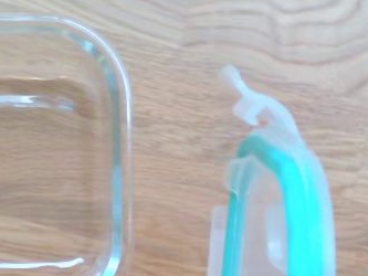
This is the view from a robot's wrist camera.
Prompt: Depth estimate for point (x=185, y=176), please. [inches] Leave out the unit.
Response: 12.8

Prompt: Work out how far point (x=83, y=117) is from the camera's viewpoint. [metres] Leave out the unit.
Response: 0.323

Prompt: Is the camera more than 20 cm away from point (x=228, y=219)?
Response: Yes.

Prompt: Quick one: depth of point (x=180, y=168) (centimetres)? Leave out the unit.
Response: 32.5

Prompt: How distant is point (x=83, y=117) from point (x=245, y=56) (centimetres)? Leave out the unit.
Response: 8.6

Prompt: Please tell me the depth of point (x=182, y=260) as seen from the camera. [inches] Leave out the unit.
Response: 12.6

